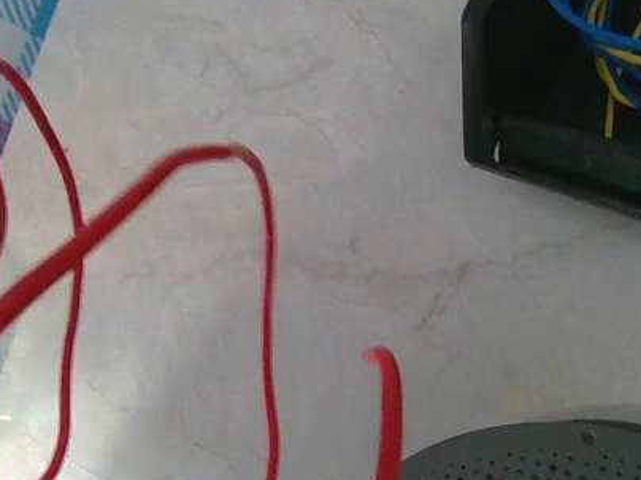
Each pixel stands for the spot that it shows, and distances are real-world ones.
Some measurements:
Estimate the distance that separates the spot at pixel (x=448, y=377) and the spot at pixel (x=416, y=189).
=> 9.5 cm
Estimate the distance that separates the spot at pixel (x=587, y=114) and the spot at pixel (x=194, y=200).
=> 24.1 cm
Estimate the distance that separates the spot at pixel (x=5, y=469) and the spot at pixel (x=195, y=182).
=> 27.3 cm
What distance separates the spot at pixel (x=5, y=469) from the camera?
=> 46.2 cm
